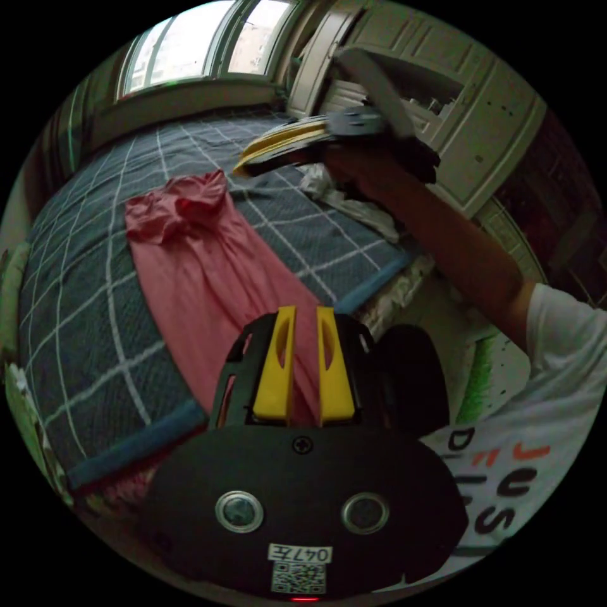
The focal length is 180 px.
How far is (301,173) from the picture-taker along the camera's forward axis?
1.803ft

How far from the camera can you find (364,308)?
0.352 meters

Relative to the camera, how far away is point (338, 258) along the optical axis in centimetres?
38.9

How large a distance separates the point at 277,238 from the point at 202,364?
283mm

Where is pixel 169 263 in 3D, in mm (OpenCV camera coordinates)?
(-237, -79, 250)

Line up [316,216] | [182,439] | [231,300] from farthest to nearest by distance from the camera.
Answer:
[316,216] → [231,300] → [182,439]

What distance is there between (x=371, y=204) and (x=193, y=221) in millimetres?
534

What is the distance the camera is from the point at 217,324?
235 mm

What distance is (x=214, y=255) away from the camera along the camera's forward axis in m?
0.280

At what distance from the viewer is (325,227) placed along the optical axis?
0.430 m

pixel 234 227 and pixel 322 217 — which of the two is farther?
pixel 322 217

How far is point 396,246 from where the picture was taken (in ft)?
1.621

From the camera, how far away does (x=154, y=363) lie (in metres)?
0.187

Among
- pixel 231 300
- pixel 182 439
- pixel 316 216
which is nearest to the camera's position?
pixel 182 439

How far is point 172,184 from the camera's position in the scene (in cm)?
32.5

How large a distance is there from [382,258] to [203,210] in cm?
44.9

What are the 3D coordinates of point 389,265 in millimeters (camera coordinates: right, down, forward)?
(222, -116, 438)

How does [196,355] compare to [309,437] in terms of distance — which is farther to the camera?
[196,355]

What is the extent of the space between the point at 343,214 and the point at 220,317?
0.452 meters

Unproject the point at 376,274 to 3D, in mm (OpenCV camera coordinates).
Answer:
(168, -85, 404)

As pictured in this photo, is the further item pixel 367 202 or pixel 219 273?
pixel 367 202

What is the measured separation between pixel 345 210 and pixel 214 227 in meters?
0.375

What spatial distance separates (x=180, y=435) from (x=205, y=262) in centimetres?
26.3
